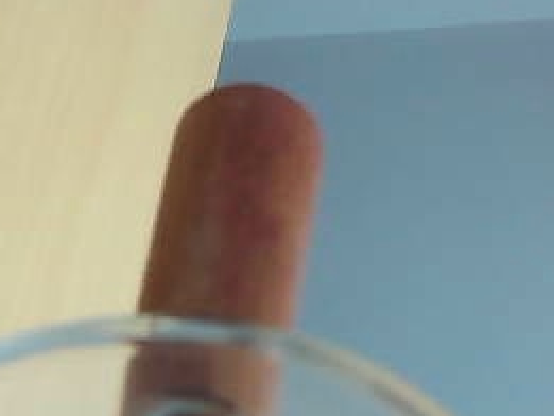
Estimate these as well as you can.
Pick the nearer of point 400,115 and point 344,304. point 344,304
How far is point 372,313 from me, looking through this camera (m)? 2.01 m
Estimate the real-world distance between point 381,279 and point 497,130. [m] 0.49 m
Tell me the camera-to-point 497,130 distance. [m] 2.27 m
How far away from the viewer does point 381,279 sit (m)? 2.07 m
